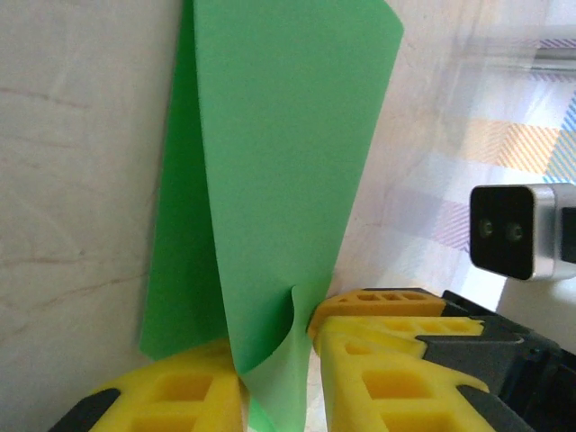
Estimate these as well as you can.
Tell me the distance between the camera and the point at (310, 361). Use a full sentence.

The distance between the lens and the point at (310, 361) is 0.170 m.

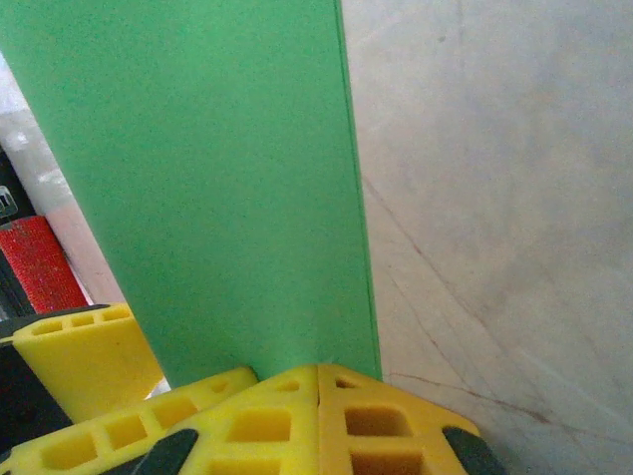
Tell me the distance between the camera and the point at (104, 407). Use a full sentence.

The distance between the lens and the point at (104, 407) is 0.155 m.

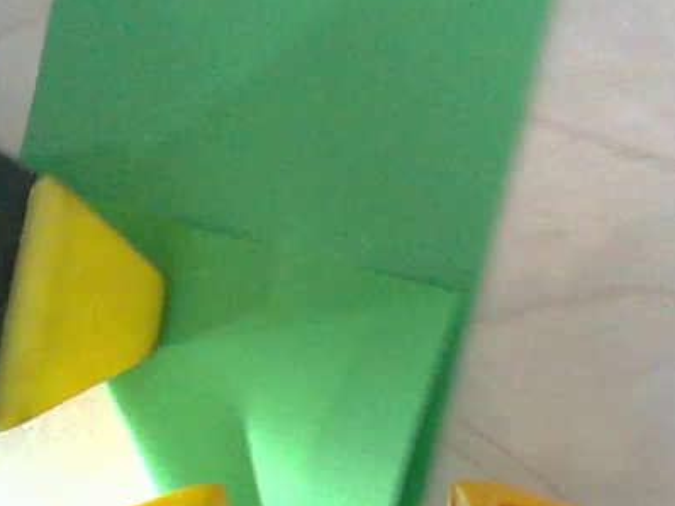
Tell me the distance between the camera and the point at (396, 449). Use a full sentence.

The distance between the lens and the point at (396, 449) is 0.108 m.

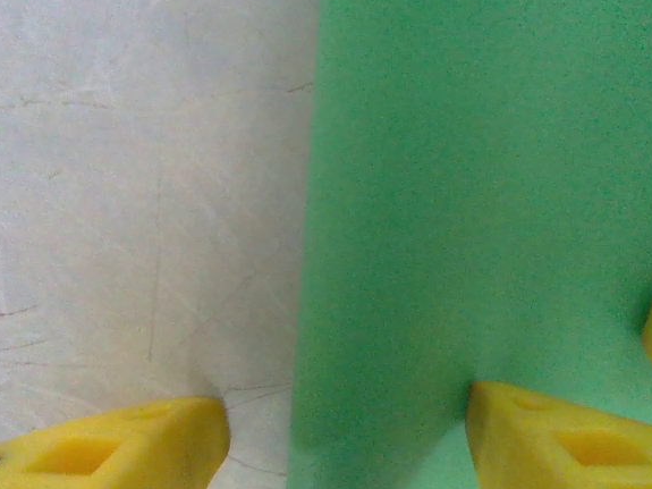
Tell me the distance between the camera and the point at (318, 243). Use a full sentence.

The distance between the lens and the point at (318, 243) is 0.068 m.

